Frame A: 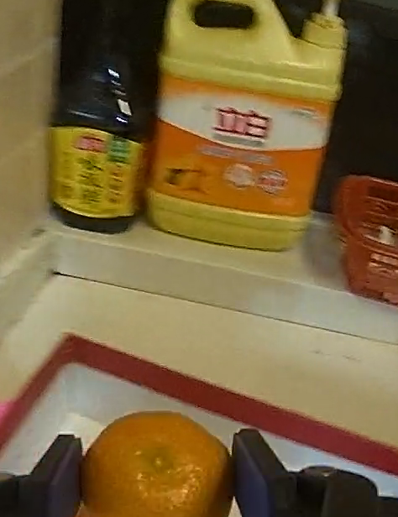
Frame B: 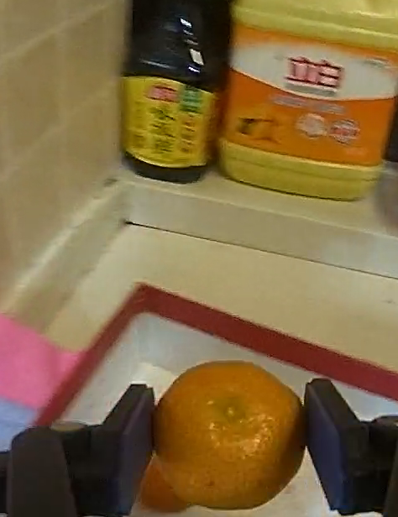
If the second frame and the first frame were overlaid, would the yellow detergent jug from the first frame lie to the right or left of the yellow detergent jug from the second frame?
left

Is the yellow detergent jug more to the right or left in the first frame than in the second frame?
left

